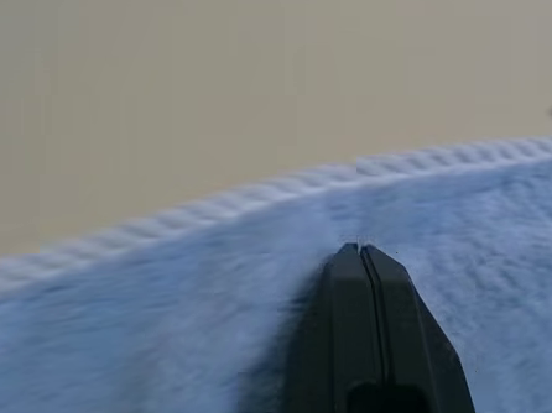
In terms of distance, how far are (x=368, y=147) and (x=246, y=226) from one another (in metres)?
0.058

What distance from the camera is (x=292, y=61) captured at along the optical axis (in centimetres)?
18.5

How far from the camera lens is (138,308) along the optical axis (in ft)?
0.384

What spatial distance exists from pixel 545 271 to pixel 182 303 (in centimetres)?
9.1

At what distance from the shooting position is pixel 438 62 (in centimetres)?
18.1

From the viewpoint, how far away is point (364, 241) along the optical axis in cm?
12.3

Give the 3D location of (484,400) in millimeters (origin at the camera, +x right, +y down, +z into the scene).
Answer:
(47, 43, 103)

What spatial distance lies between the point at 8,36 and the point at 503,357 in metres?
0.207

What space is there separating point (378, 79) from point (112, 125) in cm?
9.4

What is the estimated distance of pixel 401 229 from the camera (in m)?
0.124

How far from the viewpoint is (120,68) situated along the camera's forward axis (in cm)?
18.7

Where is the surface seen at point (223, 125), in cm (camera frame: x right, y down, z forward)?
(-1.7, -2.7, 16.8)

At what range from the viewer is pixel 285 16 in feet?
0.654

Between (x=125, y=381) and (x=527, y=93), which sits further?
(x=527, y=93)

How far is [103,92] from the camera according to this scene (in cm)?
18.0

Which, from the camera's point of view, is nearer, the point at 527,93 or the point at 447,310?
the point at 447,310

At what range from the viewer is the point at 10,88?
18.3 cm

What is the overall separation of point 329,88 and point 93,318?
110 millimetres

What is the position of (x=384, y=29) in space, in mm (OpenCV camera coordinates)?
(43, -70, 193)

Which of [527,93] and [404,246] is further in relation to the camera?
[527,93]
